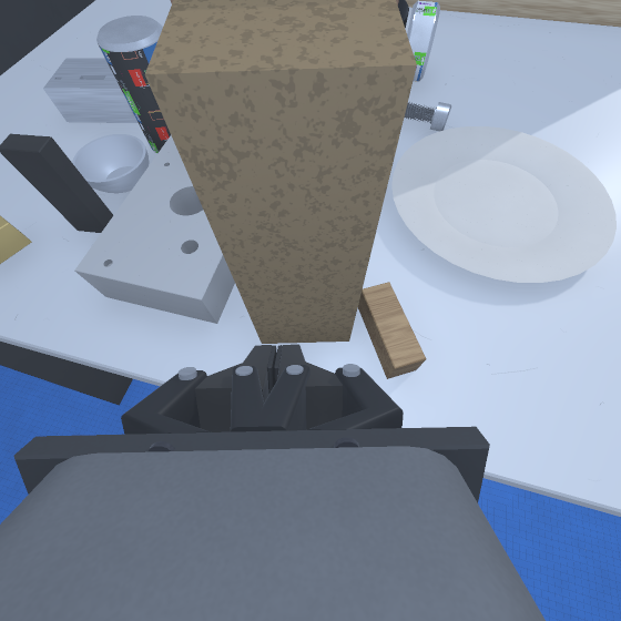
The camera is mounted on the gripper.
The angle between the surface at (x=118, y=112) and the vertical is 0°.
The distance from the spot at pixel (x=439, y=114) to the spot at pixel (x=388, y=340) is 323 mm.
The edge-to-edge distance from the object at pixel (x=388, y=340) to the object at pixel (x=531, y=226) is 69 mm.
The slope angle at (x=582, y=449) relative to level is 0°.
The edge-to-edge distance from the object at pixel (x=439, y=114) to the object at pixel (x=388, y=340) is 264 mm.
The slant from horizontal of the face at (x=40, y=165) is 90°.
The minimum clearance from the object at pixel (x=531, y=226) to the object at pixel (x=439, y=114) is 8 mm.
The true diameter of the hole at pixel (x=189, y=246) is 16 mm.
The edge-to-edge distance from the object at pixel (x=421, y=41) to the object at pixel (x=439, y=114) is 61 mm.
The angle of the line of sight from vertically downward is 27°.
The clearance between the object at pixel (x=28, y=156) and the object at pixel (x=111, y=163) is 21 mm.
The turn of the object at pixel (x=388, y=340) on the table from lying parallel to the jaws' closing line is 75°.
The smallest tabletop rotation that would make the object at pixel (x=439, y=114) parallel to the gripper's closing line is 23°.
